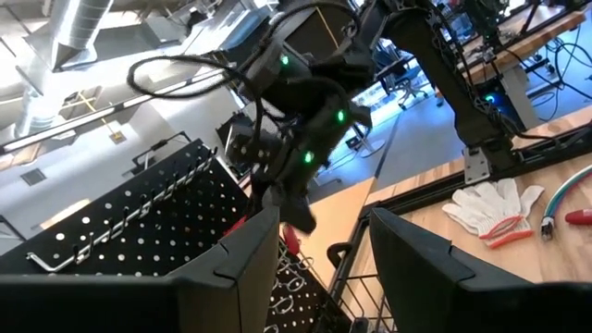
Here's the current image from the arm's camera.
Input: What's the 3D distance the point at 550,175 to the point at 62,43? [meters]
Output: Approximately 3.29m.
Input: Which is the more faraway one, the point at 65,145 or the point at 550,175?
Output: The point at 65,145.
Input: Work out how much farther the point at 117,145 lies from the camera than the point at 549,160 does. [meters]
Output: Approximately 3.32m.
